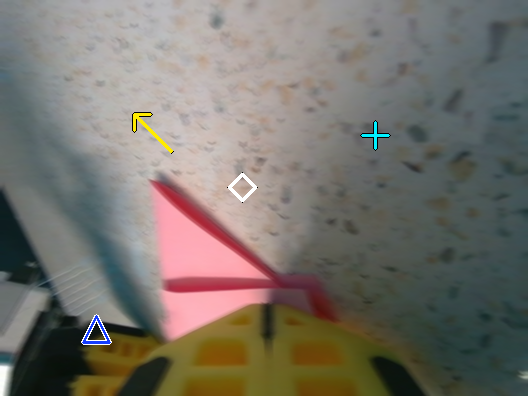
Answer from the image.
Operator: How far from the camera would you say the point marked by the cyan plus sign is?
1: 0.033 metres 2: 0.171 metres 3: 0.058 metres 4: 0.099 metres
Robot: 3
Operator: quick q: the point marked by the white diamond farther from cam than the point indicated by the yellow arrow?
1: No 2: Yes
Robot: 1
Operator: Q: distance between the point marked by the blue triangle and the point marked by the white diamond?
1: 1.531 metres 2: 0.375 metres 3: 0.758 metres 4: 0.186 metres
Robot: 4
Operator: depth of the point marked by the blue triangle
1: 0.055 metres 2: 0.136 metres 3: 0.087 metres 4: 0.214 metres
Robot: 4
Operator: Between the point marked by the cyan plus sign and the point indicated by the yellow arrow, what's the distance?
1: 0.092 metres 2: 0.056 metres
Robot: 1
